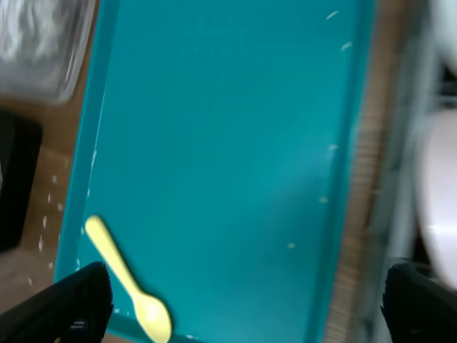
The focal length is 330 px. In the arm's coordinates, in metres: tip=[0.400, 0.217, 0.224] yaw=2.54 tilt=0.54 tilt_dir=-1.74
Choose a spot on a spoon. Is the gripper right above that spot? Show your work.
Spoon: at (153, 316)
Going straight down, the gripper lands at: (304, 212)
Offset right in the picture ≈ -0.155 m
Offset up in the picture ≈ -0.112 m
Picture right, in the arm's axes = (cos(yaw), sin(yaw)) = (cos(2.54), sin(2.54)) = (-0.824, 0.566)
Picture up, in the arm's axes = (-sin(yaw), cos(yaw)) = (-0.566, -0.824)
Move = offset right · picture right + offset up · picture up = -0.155 · (-0.824, 0.566) + (-0.112) · (-0.566, -0.824) = (0.191, 0.005) m
New position = tip + move = (0.400, 0.217) + (0.191, 0.005) = (0.591, 0.222) m
Distance to move = √(0.191² + 0.005²) = 0.191 m
Lined up (within 0.02 m)? 0.191 ≥ 0.02, so no
